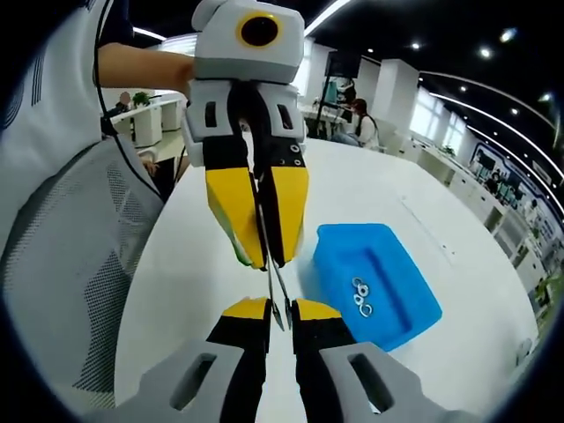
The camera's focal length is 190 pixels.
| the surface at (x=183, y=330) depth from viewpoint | 0.144 meters |
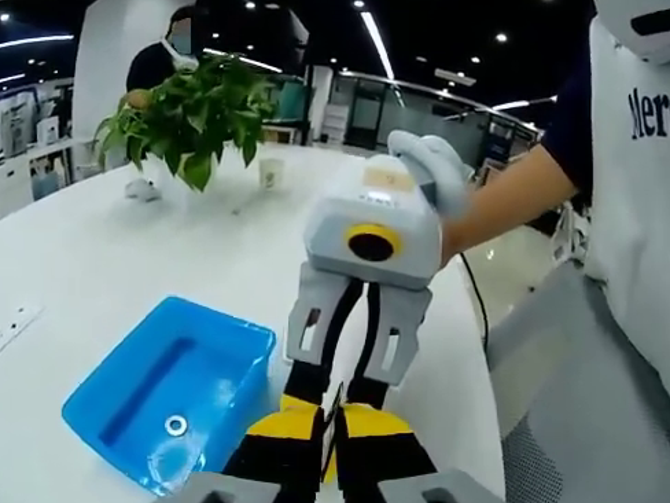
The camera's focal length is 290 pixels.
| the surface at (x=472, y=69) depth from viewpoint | 4.057 meters |
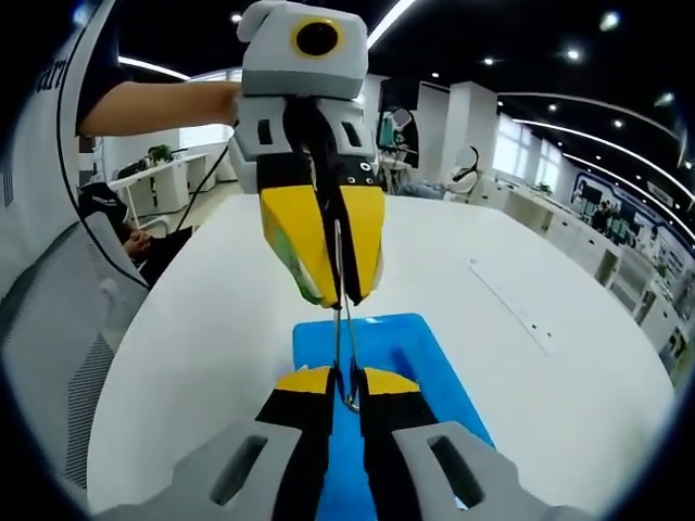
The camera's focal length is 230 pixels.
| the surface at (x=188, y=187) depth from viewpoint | 3.094 meters |
